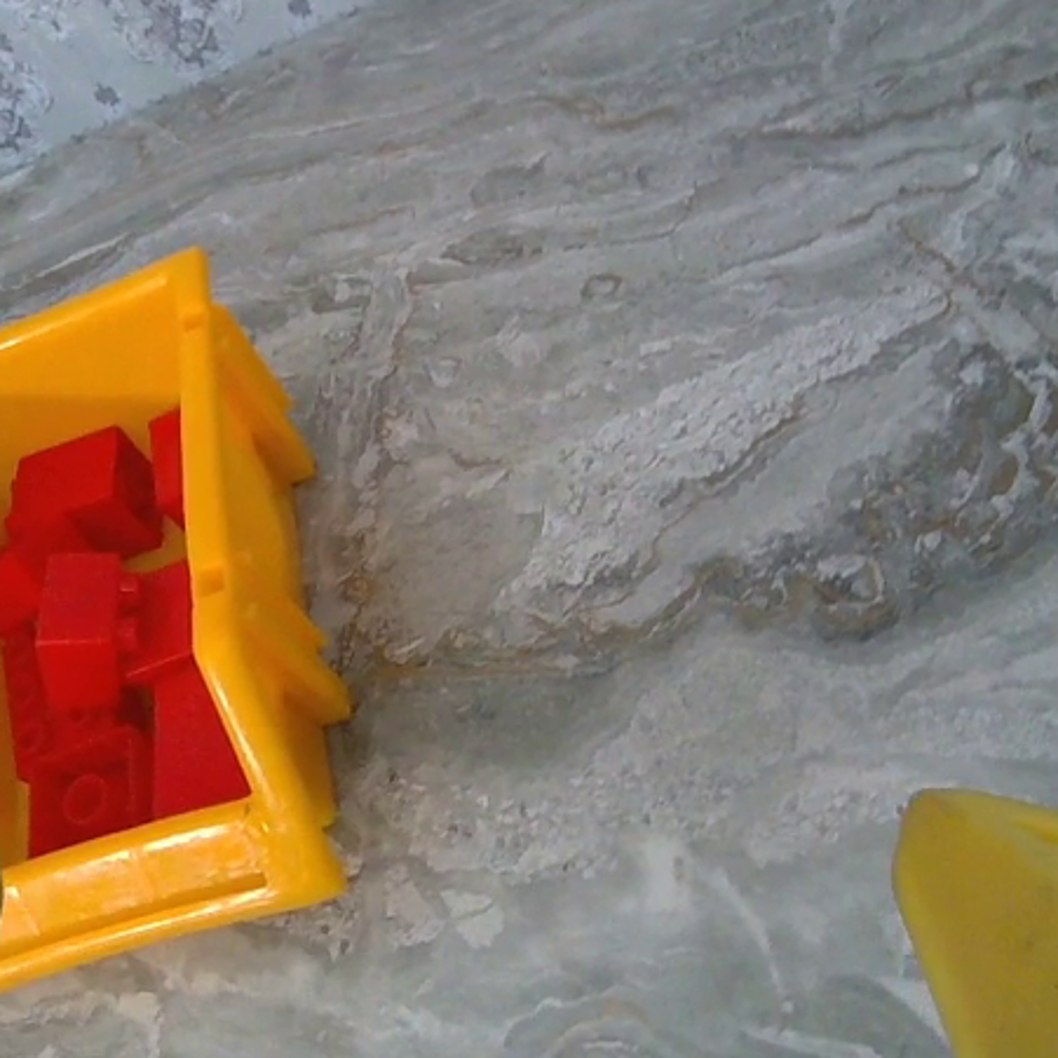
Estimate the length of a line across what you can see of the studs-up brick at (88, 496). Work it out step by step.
Real size: about 3.4 cm
Edge pixels: (84, 532), (97, 432)
Size in pixels = sqrt((97 - 84)^2 + (532 - 432)^2) = 101 px
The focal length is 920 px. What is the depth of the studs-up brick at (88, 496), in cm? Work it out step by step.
Distance from the camera = focal length * real size / size in pixels = 920 * 3.4 / 101 = 31.0 cm
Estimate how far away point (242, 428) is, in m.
0.253
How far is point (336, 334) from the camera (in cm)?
35.2
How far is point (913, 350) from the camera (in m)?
0.267
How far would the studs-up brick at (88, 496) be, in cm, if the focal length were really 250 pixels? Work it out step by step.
Distance from the camera = focal length * real size / size in pixels = 250 * 3.4 / 101 = 8.4 cm
